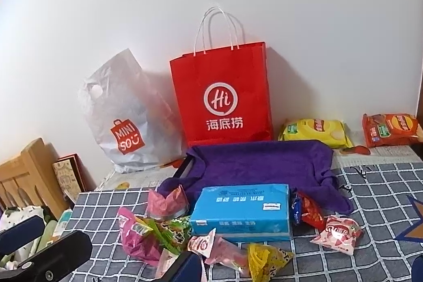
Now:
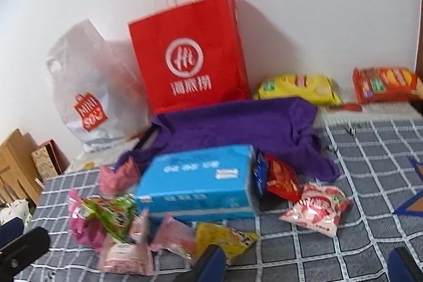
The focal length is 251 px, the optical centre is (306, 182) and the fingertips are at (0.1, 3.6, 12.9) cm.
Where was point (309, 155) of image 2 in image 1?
[330, 193]
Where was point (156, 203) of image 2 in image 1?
[210, 226]
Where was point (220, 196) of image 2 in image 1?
[266, 223]
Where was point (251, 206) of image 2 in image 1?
[289, 232]
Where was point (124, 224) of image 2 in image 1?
[181, 241]
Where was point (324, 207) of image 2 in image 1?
[344, 234]
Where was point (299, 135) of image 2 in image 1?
[322, 176]
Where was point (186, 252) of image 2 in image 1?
[238, 266]
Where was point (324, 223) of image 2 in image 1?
[344, 246]
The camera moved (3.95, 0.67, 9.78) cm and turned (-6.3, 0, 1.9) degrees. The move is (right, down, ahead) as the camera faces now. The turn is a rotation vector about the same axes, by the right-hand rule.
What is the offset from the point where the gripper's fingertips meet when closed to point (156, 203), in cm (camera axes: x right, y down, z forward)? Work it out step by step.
Same point in image 1: (210, 226)
Lens distortion: too large to triangulate
Estimated depth ≈ 26.9 cm
Right of the camera ≈ -18.5 cm
Down from the camera ≈ 2.6 cm
From the fingertips = (right, down, depth) − fingertips = (-18.5, 2.6, 26.9) − (0.1, 3.6, 12.9) = (-18.6, -1.0, 14.0) cm
Between the fingers? no
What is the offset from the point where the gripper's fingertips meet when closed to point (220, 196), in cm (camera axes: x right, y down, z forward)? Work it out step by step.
Same point in image 1: (266, 223)
Lens distortion: too large to triangulate
Estimated depth ≈ 26.9 cm
Right of the camera ≈ -9.6 cm
Down from the camera ≈ 1.5 cm
From the fingertips = (right, down, depth) − fingertips = (-9.6, 1.5, 26.9) − (0.1, 3.6, 12.9) = (-9.7, -2.1, 14.0) cm
Between the fingers? no
